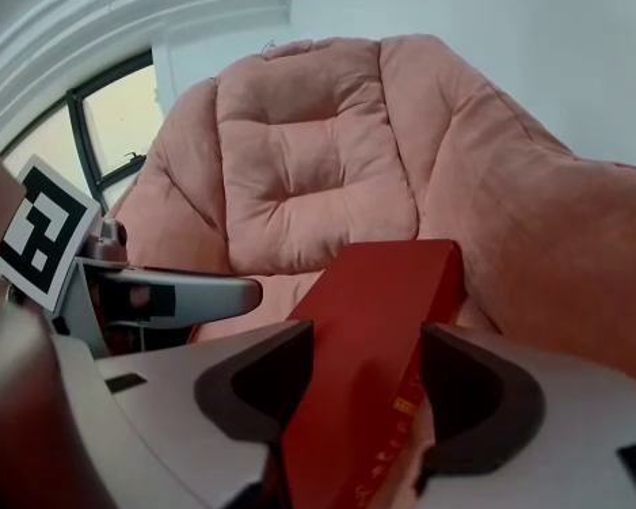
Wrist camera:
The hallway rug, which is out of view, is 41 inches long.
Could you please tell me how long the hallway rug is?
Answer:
41 inches
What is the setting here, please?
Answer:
It is an indoor space with a pink cushioned chair, a pale wall and a window.
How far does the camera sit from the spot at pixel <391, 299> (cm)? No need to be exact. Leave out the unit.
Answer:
19
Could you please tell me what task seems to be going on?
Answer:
A gripper seems to be picking up or placing a red box-like object.
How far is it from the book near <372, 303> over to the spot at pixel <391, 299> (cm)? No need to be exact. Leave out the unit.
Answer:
2
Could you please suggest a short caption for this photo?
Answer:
Gripper reaching a red box on a pink chair
